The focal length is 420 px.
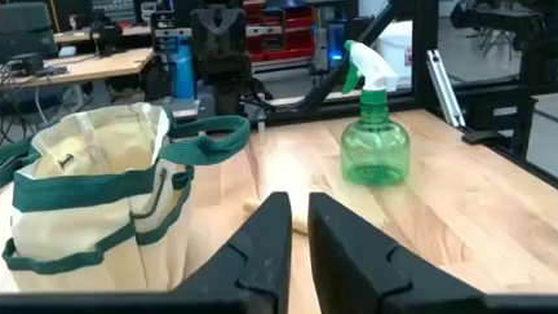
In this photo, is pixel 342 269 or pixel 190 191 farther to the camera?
pixel 190 191

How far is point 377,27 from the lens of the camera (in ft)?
2.369

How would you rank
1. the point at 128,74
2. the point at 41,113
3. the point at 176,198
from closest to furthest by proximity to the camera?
the point at 176,198
the point at 128,74
the point at 41,113

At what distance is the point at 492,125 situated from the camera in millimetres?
804

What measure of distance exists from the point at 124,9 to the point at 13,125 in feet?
6.966

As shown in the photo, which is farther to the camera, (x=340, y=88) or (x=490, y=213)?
(x=340, y=88)

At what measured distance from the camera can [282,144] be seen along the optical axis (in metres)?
0.677

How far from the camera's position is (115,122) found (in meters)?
0.421

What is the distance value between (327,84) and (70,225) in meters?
0.565

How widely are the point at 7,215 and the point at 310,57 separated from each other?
416.0 cm

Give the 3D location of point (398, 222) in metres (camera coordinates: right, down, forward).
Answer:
(0.124, 0.068, 0.444)

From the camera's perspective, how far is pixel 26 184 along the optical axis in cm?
24.6

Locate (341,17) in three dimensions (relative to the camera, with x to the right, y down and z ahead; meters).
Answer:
(0.626, -1.404, 4.176)

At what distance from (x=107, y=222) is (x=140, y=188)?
0.029 meters

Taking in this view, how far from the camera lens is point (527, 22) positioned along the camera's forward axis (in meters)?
0.749

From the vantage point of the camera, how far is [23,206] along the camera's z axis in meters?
0.247

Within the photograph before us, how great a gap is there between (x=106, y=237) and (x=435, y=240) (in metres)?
0.299

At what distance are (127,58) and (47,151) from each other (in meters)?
2.034

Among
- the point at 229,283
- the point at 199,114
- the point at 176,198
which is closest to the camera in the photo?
the point at 229,283

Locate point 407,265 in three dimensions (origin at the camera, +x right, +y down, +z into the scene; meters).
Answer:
(0.020, 0.017, 0.068)

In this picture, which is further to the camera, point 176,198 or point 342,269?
point 176,198

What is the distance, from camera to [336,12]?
418.3 centimetres

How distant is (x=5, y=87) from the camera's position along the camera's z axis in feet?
6.056
